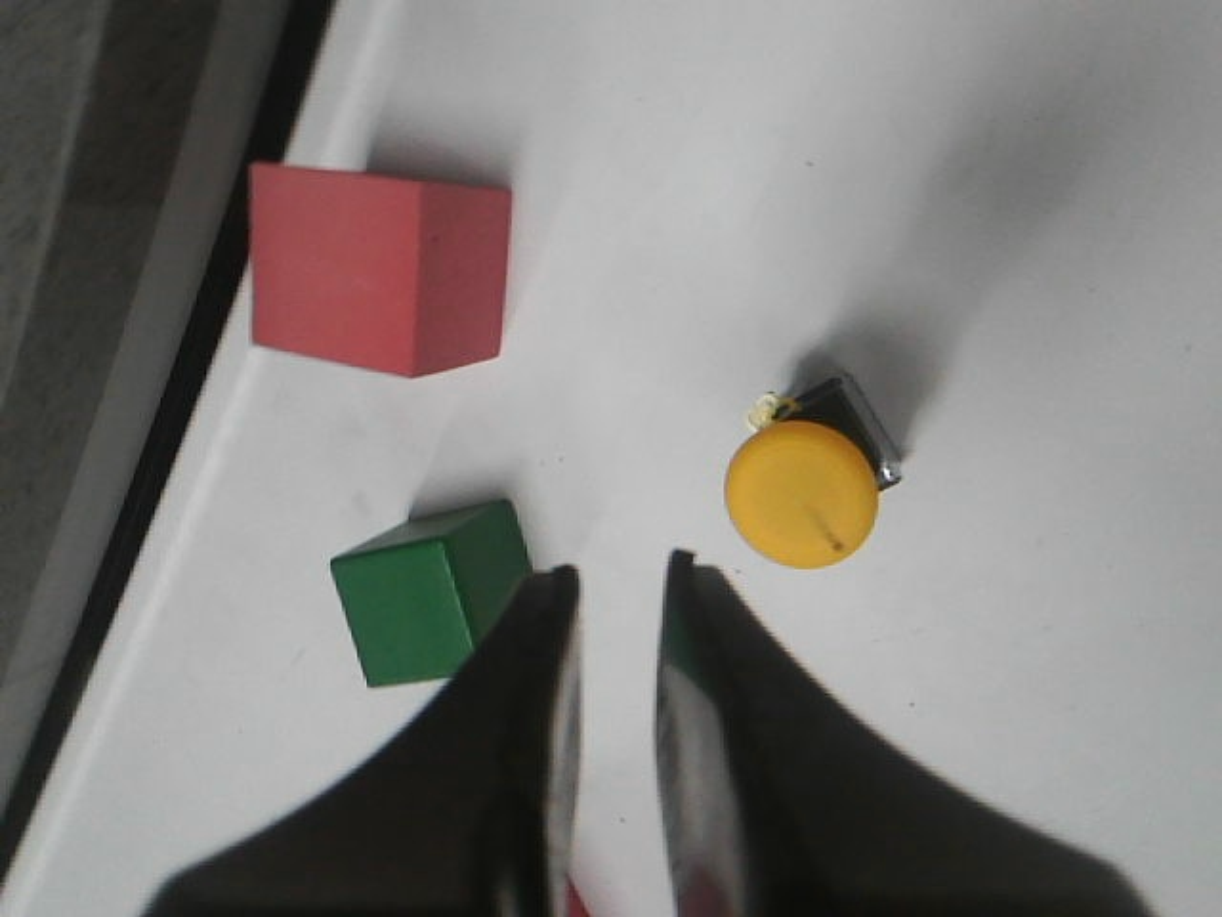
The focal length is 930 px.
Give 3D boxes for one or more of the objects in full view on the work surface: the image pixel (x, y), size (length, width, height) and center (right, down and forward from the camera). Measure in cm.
red object: [405, 277], [6.2, 5.7, 6.0], [-7.2, -6.4, 30.8] cm

